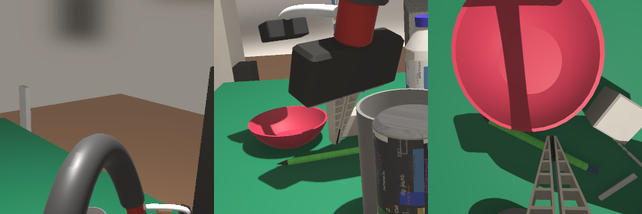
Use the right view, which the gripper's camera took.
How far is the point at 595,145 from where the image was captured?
6.00 inches

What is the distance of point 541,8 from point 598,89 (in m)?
0.082

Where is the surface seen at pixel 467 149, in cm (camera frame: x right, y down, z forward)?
(-7.9, 4.9, 16.8)

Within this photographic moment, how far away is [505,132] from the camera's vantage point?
0.513 ft

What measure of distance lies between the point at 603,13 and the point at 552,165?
0.155 meters

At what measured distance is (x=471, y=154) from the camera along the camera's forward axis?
0.170 metres

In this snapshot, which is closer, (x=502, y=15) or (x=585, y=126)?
(x=502, y=15)

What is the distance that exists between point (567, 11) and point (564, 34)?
0.055 ft

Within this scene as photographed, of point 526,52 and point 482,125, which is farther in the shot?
point 482,125

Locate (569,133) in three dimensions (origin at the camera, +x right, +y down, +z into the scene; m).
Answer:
(0.036, 0.028, 0.150)

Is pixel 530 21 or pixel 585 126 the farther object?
pixel 585 126

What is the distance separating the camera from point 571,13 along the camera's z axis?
0.323ft

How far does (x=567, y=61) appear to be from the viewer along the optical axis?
0.399 ft

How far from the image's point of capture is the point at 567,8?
97 mm

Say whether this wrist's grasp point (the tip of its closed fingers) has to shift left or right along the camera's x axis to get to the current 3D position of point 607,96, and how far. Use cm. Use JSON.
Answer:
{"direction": "right", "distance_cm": 4.3}

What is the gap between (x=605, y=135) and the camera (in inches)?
5.81

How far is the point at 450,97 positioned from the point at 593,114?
141mm

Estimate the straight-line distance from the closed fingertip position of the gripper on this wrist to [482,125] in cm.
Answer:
7.5

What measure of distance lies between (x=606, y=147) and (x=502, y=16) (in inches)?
6.15

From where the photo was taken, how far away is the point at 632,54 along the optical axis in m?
0.122

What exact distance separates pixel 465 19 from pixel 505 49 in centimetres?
3.7

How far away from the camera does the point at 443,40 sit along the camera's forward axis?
0.131 meters

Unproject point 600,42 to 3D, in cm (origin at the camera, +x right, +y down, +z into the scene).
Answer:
(4.3, -4.2, 9.3)

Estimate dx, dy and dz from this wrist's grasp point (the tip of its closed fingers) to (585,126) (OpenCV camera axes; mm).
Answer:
(36, -12, 7)
